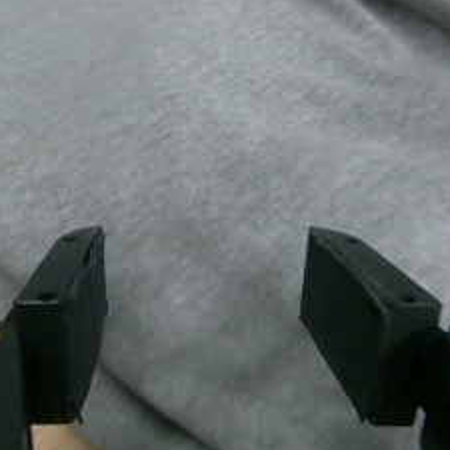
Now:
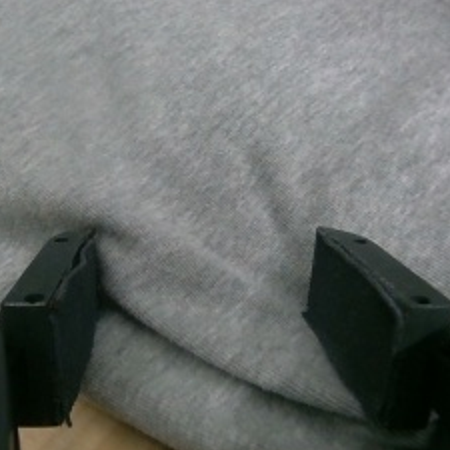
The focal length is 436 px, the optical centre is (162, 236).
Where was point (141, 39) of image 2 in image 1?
[288, 177]
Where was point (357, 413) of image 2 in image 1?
on the gripper
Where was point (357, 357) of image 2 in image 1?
on the gripper
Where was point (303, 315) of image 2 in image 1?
moved
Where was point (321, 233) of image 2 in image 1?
on the gripper
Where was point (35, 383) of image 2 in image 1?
on the gripper
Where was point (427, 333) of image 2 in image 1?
on the gripper
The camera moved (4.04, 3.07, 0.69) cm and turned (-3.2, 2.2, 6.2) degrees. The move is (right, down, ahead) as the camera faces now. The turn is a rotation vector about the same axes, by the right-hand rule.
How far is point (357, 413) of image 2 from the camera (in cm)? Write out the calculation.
Same point in image 1: it moves with the camera, so can't triangulate
Depth by eye ≈ 7.9 cm
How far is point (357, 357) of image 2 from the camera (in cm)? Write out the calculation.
Same point in image 1: it moves with the camera, so can't triangulate
Depth by eye ≈ 7.6 cm
